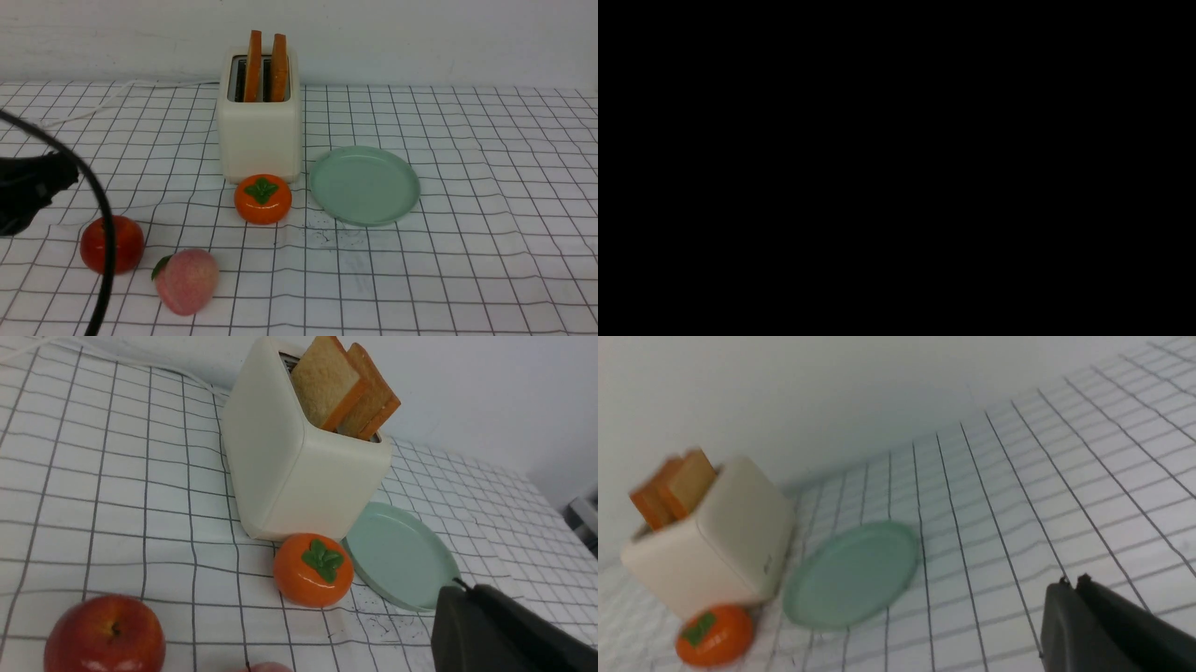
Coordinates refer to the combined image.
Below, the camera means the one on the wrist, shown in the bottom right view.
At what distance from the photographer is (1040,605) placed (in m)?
0.394

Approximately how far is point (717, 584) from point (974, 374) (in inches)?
20.33

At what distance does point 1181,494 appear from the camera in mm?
420

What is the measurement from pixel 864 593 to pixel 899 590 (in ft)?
0.180

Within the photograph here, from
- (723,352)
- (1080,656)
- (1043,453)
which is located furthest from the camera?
(723,352)

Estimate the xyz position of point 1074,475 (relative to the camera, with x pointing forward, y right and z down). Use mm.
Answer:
(513, 204, -44)

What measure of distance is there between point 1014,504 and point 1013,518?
28mm

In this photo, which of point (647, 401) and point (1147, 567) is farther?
point (647, 401)

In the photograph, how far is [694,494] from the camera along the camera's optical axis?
521 millimetres

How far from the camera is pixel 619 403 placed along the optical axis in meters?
0.753

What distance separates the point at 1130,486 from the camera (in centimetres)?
45.8

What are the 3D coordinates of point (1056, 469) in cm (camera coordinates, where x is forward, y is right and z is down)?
(53.8, 19.1, -5.4)

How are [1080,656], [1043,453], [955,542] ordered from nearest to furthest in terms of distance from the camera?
1. [1080,656]
2. [955,542]
3. [1043,453]

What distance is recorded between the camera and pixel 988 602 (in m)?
0.422

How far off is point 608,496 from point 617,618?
0.891ft

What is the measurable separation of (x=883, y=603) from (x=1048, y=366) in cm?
50.2

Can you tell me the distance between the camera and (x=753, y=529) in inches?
22.08

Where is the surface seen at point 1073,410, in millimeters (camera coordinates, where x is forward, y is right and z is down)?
(627, 246, -150)

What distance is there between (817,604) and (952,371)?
1.462 feet

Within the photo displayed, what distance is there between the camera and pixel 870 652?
0.439 m

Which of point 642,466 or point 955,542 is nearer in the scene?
point 955,542

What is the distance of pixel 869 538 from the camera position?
0.594 meters

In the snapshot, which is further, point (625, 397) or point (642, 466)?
point (642, 466)
